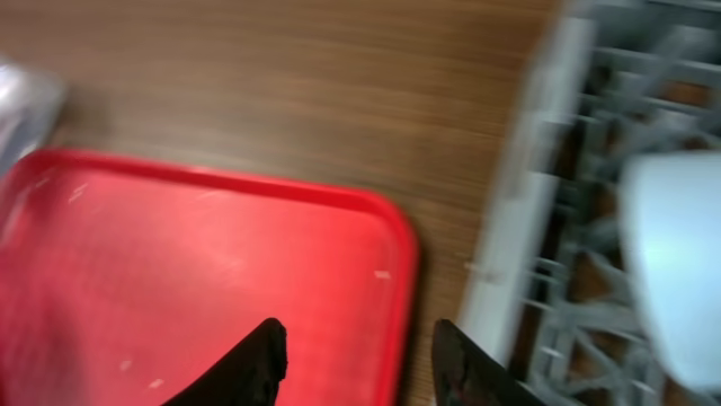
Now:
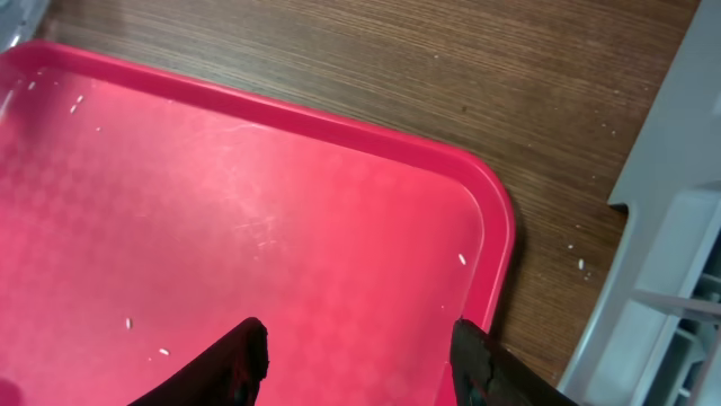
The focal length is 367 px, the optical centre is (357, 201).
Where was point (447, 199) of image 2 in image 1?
[367, 230]
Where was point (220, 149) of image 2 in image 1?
[193, 214]
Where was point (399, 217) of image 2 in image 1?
[332, 248]
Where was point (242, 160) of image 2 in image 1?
[211, 220]
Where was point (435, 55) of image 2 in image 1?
[349, 124]
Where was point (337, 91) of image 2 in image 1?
[279, 159]
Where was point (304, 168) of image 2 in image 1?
[258, 220]
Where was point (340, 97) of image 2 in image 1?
[282, 163]
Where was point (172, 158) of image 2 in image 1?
[156, 225]
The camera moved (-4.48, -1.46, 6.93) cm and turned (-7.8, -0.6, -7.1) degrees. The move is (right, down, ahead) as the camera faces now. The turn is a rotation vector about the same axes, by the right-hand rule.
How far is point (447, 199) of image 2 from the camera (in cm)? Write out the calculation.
In image 1: (367, 230)
Lens distortion: small
Without the rotation = (367, 230) rotated by (7.8, 0.6, 7.1) degrees = (370, 181)
Parallax in x = 370 - 447 = -77 px
Pixels from centre = 370 - 357 = 13 px
Depth = (focal length * move right - pixels from centre * move ahead) / parallax = (367 * (-4.48) - 13 * 6.93) / (-77) = (-1644.16 - 90.09) / (-77) = -1734.25 / (-77) = 22.5 cm
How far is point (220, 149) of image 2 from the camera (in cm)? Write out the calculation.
In image 1: (193, 214)
Lens distortion: small
Without the rotation = (193, 214) rotated by (7.8, 0.6, 7.1) degrees = (199, 144)
Parallax in x = 199 - 220 = -21 px
Pixels from centre = 199 - 357 = -158 px
Depth = (focal length * move right - pixels from centre * move ahead) / parallax = (367 * (-4.48) - (-158) * 6.93) / (-21) = (-1644.16 - (-1094.94)) / (-21) = -549.22 / (-21) = 26.2 cm
